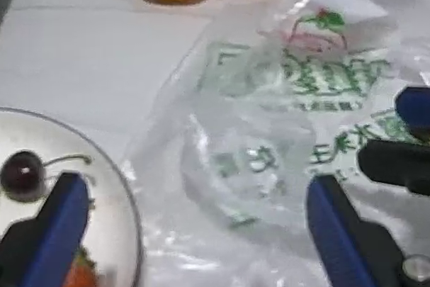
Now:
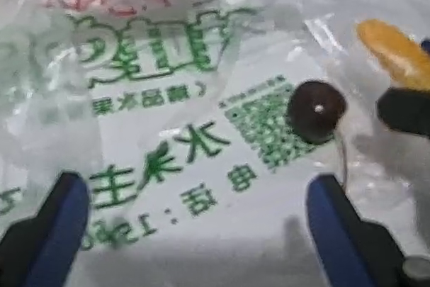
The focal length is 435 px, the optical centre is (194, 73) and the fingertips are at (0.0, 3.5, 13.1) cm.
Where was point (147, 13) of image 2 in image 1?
[325, 53]
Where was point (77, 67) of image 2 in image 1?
[277, 81]
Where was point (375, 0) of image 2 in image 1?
out of view
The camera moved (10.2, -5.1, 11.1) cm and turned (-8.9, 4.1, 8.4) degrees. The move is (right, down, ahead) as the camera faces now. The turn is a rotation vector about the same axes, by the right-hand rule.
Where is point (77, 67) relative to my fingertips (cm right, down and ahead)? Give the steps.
In image 1: (277, 81)
Lens distortion: small
Corrected for the turn = (277, 81) rotated by (8.9, -4.1, -8.4) degrees = (241, 4)
Parallax in x = 241 - 77 = 164 px
Pixels from centre = 241 - 194 = 47 px
Depth = (focal length * move right - pixels from centre * move ahead) / parallax = (435 * 10.2 - 47 * 11.1) / 164 = (4437 - 521.7) / 164 = 3915.3 / 164 = 23.9 cm
Right of the camera ≈ -6.6 cm
Down from the camera ≈ -0.3 cm
Offset = (right, down, depth) - fingertips = (-6.6, -0.3, 23.9) - (0.0, 3.5, 13.1) = (-6.6, -3.8, 10.8) cm
Between the fingers? no
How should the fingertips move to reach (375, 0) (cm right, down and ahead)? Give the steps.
In image 1: out of view, so can't triangulate
Estimated depth ≈ 21.4 cm
Right of the camera ≈ 9.6 cm
Down from the camera ≈ -3.9 cm
Offset = (right, down, depth) - fingertips = (9.6, -3.9, 21.4) - (0.0, 3.5, 13.1) = (9.6, -7.4, 8.3) cm
Between the fingers? no
